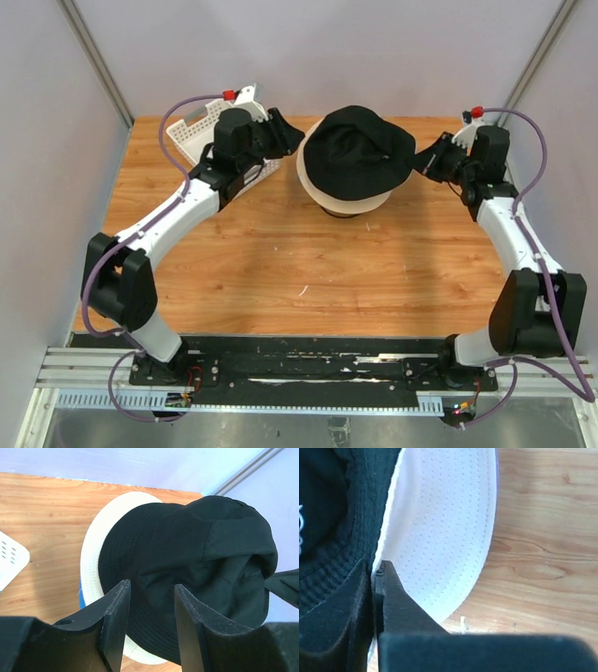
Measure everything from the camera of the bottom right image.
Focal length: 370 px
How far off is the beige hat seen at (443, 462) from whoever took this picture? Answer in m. Depth: 0.245 m.
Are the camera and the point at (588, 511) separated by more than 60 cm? No
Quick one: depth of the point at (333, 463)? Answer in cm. The camera is 18.6 cm from the point at (333, 463).
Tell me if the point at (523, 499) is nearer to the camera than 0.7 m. Yes
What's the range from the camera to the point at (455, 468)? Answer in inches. Approximately 9.7 in.
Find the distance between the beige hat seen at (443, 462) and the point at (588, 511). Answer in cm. Roughly 14.1 cm.
